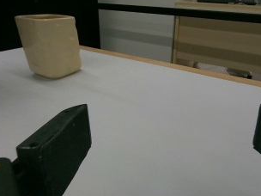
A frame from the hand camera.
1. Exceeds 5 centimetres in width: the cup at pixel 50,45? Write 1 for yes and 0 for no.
1
